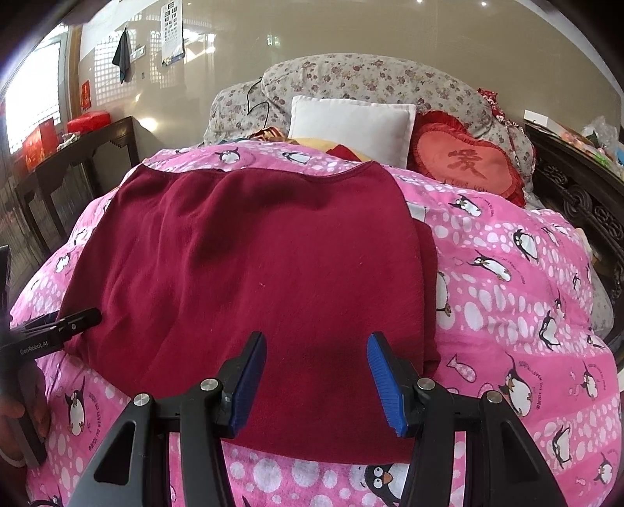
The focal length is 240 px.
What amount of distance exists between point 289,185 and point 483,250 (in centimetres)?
23.2

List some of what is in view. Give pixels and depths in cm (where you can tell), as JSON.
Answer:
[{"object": "dark wooden table", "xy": [70, 160]}, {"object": "floral quilt", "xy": [371, 78], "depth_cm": 60.1}, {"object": "red heart cushion", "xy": [464, 160], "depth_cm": 55.9}, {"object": "blanket", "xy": [507, 293], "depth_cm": 17.5}, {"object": "white pillow", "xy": [351, 125], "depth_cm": 60.3}, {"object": "garment", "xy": [254, 254], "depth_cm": 19.0}]

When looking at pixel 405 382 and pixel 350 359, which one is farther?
pixel 350 359

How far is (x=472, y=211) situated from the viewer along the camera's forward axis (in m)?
0.29

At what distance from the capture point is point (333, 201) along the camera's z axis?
0.743 feet

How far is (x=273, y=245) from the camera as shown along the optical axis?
19.0 centimetres

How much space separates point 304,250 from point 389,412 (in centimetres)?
13.2

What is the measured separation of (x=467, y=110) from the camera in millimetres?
570

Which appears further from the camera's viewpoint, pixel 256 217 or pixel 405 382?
pixel 256 217

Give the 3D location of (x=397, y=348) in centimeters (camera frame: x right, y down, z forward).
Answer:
(4.8, 4.1, 13.0)

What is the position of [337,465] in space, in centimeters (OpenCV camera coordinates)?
(1.5, 11.5, 11.4)

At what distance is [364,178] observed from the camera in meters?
0.22

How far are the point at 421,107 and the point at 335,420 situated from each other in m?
0.89

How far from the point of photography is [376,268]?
0.16 metres

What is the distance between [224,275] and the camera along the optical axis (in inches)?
7.24

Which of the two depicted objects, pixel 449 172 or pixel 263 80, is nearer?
pixel 449 172

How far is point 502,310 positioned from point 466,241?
113mm

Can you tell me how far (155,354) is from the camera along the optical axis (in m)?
0.15
